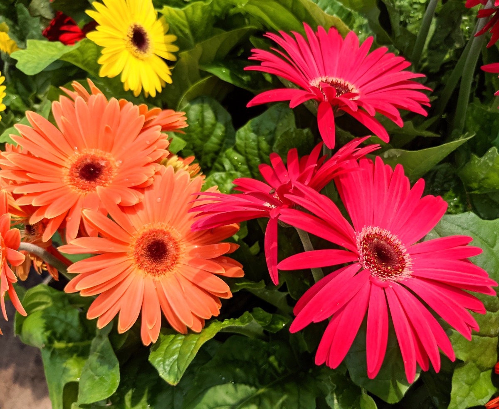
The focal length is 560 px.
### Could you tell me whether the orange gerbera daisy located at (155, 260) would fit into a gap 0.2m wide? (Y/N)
Y

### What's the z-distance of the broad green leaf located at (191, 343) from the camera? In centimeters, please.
Close to 28.4cm.

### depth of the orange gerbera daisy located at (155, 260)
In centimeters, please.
28.5cm from the camera.

